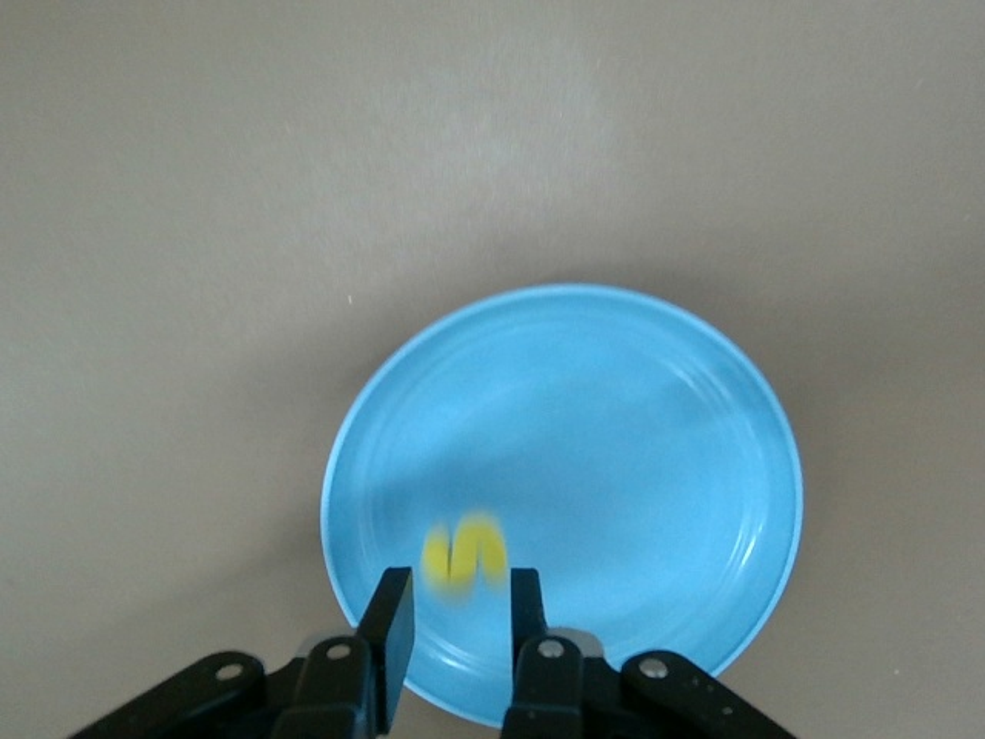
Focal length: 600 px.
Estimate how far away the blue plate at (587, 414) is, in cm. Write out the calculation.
True size ≈ 19.3 cm
Edges: (325, 549), (793, 441)
Size in the image = √((793 − 325)² + (549 − 441)²) = 480 px
Distance from the camera = focal length × true size ÷ size in the image = 600 × 19.3 ÷ 480 = 24.1 cm
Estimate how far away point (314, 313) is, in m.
0.245
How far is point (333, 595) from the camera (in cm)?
27.1
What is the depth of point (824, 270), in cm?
25.0
